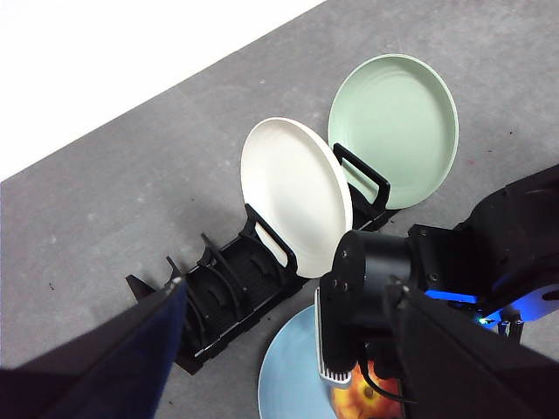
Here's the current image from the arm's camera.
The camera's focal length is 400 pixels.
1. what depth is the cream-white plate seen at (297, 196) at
The cream-white plate seen at (297, 196) sits about 0.500 meters away.
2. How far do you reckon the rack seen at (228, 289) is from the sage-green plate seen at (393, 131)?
My estimate is 0.308 meters.
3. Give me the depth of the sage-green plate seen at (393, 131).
I'd say 0.544 meters.
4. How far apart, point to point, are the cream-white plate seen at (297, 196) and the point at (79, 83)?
That's roughly 0.481 meters.
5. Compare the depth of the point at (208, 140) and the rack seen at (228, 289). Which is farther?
The point at (208, 140) is further.
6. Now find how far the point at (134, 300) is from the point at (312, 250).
I get 0.259 meters.
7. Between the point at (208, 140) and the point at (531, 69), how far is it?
Around 0.590 meters, point to point.
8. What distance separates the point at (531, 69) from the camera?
0.707 meters.
